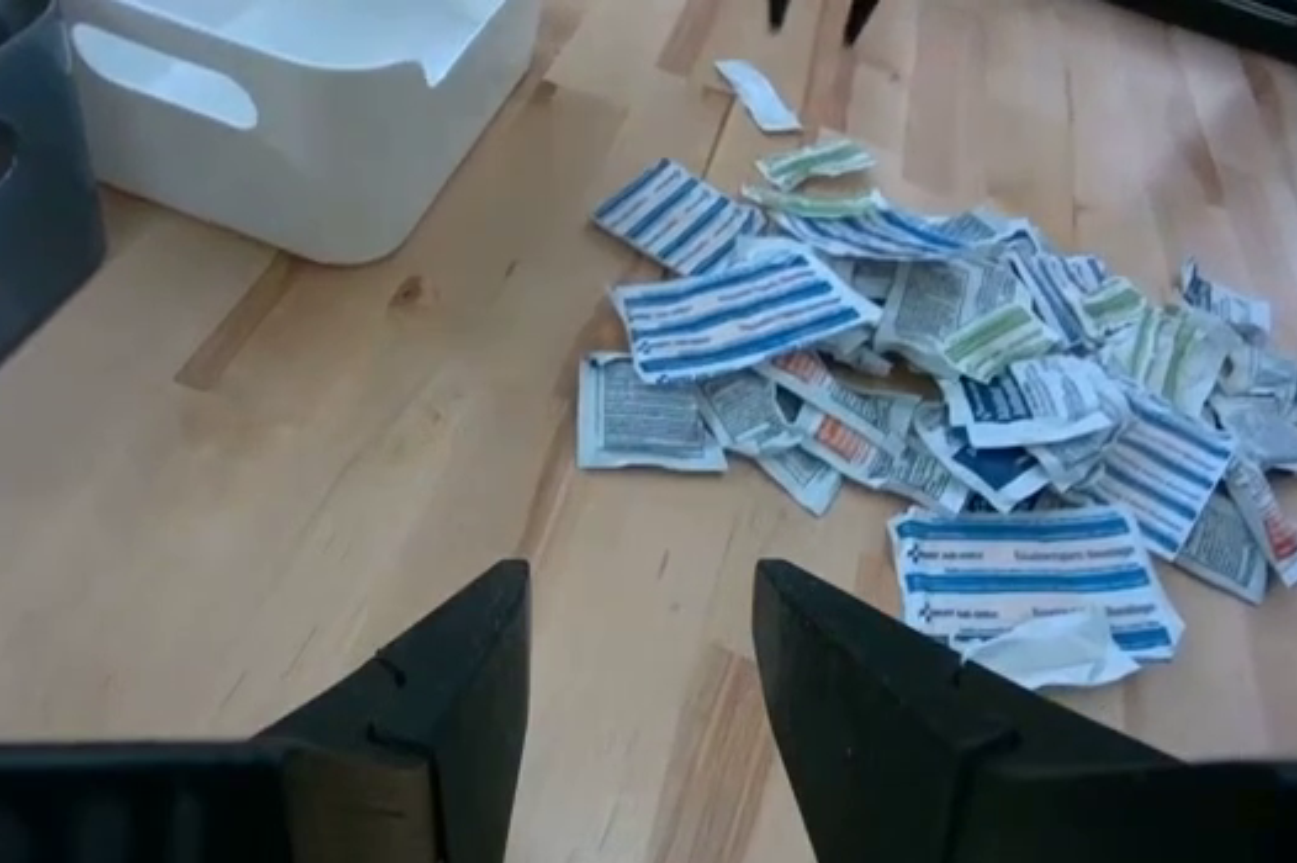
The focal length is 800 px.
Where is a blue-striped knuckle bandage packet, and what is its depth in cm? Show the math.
Location: (671, 213)
Opposite edges: (624, 188), (731, 249)
Span in pixels = √((731 − 624)² + (249 − 188)²) = 123 px
Real span ≈ 5.1 cm
Distance = focal length × real span / span in pixels = 800 × 5.1 / 123 = 33.2 cm
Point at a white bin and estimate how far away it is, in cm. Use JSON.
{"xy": [287, 112], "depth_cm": 22.5}
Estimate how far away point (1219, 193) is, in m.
0.43
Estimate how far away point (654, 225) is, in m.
0.32
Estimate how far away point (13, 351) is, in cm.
22.7
